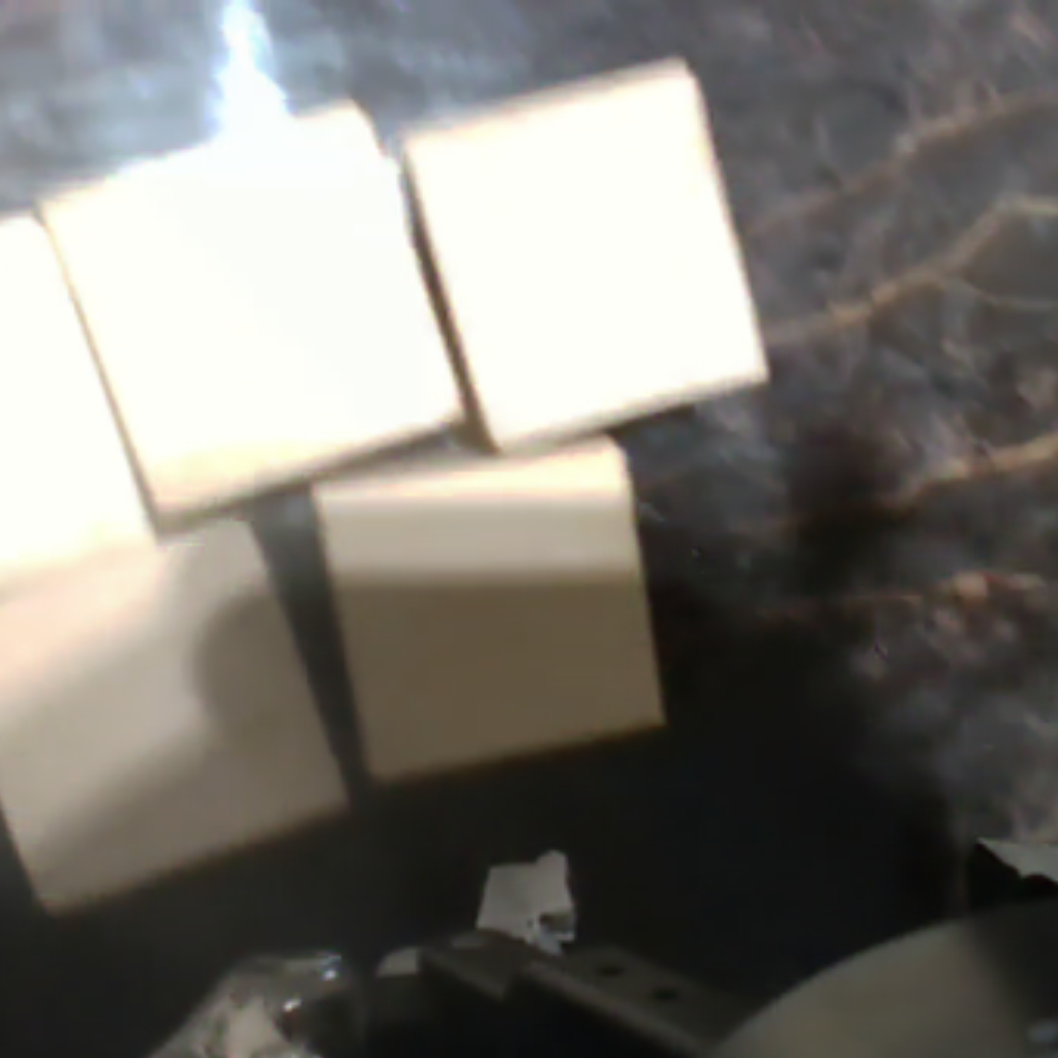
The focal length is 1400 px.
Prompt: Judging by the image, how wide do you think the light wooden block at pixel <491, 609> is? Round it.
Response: 0.05 metres

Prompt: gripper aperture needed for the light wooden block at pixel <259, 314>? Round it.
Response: 0.05 metres

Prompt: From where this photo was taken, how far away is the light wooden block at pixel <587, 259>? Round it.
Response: 0.22 metres

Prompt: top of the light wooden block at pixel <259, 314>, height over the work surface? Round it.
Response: 0.05 metres

